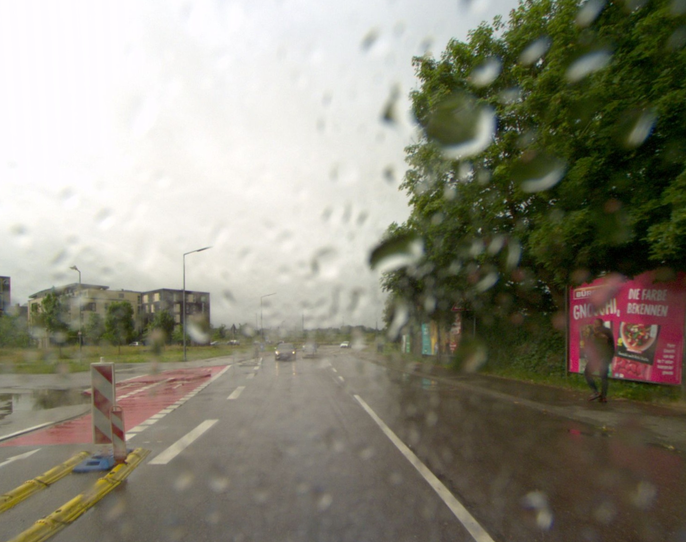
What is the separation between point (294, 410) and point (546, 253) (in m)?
6.17

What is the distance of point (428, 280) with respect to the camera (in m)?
20.0

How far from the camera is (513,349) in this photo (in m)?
16.3

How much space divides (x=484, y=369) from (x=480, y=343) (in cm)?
207

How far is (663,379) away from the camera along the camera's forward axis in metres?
9.69

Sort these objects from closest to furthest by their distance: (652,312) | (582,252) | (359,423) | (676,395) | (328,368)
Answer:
(359,423) → (582,252) → (676,395) → (652,312) → (328,368)

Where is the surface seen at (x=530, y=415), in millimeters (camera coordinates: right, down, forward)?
(4068, 3214, 9432)

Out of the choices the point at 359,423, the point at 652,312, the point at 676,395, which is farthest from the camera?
the point at 652,312

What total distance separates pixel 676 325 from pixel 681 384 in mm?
1239

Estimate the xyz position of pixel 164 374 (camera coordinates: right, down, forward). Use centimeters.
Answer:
(-909, 518, 1990)

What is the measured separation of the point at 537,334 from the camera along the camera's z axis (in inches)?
587

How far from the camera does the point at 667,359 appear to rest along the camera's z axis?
970cm

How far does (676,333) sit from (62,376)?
23.6 meters

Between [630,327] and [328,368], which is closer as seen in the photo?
[630,327]

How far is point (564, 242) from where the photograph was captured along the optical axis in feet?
28.6

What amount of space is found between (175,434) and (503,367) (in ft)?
43.3

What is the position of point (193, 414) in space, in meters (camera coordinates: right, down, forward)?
(-3.42, 3.23, 8.88)

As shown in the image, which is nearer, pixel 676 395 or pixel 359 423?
pixel 359 423

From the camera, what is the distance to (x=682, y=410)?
28.9ft

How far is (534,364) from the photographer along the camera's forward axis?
47.5 feet

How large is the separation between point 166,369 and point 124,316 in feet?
99.9

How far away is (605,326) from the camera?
11620mm

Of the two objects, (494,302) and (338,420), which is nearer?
(338,420)
